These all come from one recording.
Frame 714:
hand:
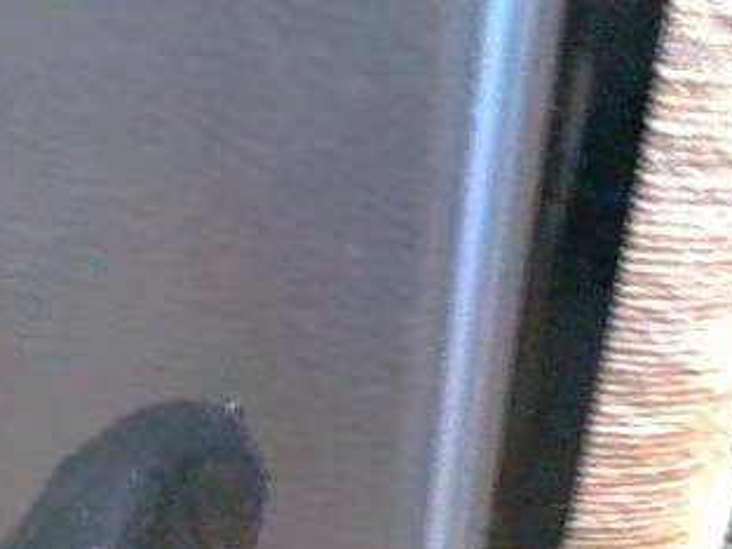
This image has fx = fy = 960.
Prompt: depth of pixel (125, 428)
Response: ~9 centimetres.

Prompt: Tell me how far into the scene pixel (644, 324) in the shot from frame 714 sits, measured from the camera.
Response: ~12 centimetres.

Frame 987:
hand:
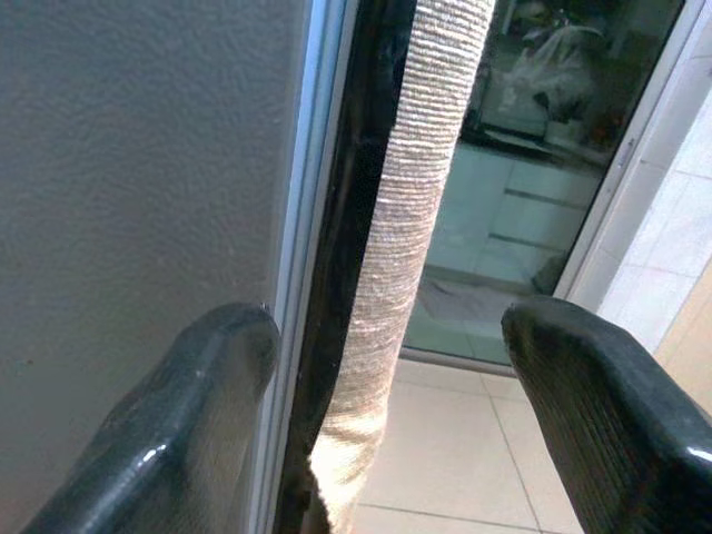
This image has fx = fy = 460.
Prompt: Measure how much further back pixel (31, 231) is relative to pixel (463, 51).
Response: ~2 centimetres.

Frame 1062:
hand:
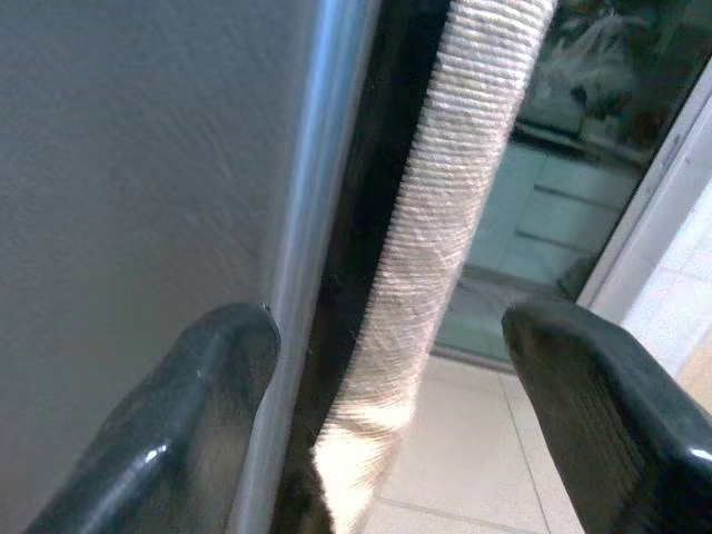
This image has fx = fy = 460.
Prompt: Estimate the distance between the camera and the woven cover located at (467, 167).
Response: ~9 centimetres.

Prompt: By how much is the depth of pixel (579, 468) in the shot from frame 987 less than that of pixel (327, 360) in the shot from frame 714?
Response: 7 centimetres.

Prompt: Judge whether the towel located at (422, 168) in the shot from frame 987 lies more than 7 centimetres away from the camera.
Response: Yes.

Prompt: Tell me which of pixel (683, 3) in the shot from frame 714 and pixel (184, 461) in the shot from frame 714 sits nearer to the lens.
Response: Pixel (184, 461) in the shot from frame 714.

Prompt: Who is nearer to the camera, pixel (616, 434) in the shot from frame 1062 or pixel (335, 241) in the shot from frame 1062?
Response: Pixel (616, 434) in the shot from frame 1062.

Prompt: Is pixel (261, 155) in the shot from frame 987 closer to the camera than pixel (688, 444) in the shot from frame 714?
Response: Yes.

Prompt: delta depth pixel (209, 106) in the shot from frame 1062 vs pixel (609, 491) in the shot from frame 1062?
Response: ~3 centimetres.

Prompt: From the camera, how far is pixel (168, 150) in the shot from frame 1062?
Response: ~10 centimetres.

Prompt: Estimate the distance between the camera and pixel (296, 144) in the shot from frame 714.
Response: ~13 centimetres.

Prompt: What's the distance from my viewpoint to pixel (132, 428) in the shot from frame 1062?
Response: ~6 centimetres.

